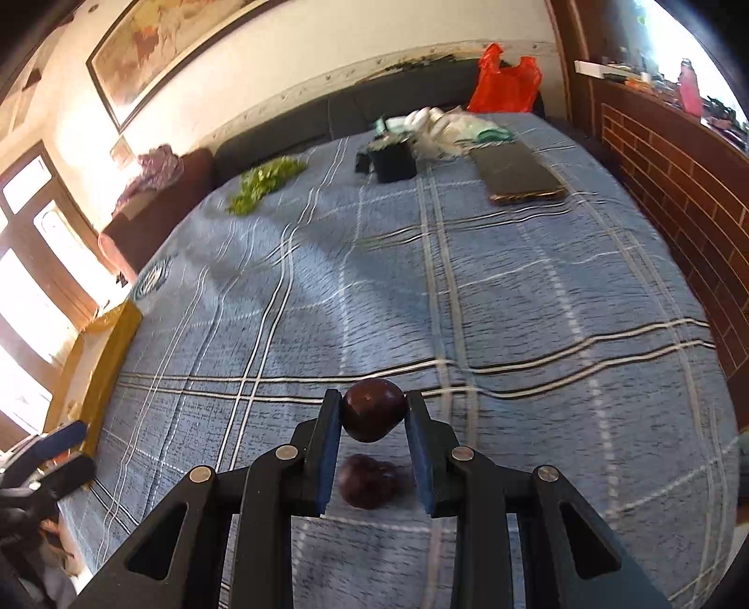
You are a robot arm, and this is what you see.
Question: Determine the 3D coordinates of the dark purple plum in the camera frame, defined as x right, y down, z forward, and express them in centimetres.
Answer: 0.2, 3.6, 10.9

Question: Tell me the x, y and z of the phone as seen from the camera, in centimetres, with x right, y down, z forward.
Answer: 15.3, -15.1, 24.0

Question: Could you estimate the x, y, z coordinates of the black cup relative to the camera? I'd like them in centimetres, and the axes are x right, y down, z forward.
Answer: 2.9, -20.1, 31.2

